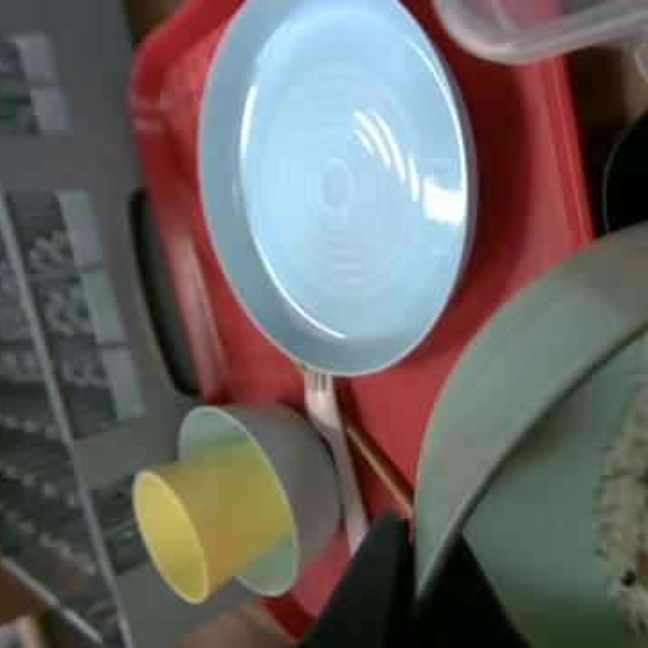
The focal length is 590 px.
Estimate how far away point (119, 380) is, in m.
0.381
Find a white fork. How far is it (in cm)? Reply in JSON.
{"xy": [324, 416], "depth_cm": 32.9}
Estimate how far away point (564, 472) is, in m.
0.126
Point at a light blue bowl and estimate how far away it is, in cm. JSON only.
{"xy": [337, 155], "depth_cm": 28.4}
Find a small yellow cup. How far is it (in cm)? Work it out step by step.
Pixel: (213, 513)
Edges: (192, 460), (236, 574)
Apparent size = √((236 − 192)² + (574 − 460)²) = 122 px
True size ≈ 6.6 cm
Distance from the camera = focal length × true size / apparent size = 590 × 6.6 / 122 = 31.9 cm
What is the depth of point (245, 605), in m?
0.473
